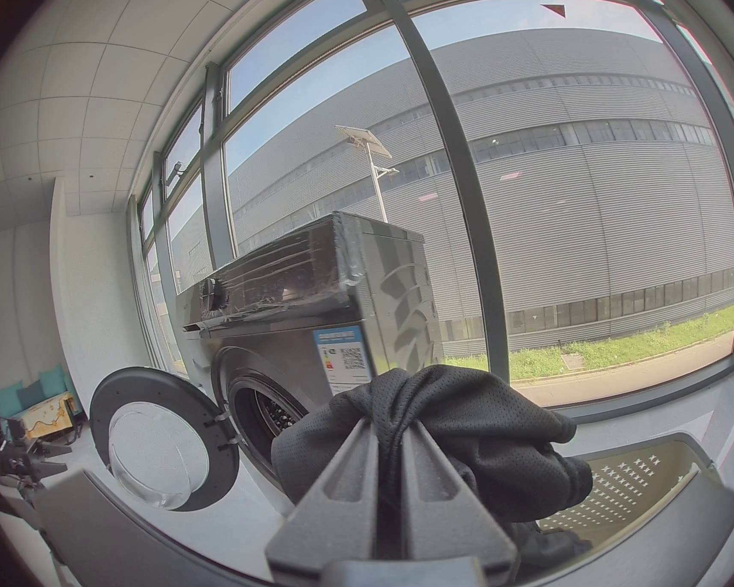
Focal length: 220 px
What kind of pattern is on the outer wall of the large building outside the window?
Thin horizontal ridges or lines
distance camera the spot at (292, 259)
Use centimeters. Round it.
Approximately 26 cm
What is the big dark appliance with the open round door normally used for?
Washing clothes
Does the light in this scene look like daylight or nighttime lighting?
Daylight
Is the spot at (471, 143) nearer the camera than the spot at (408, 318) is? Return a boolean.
False
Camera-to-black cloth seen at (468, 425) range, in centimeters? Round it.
Approximately 7 cm
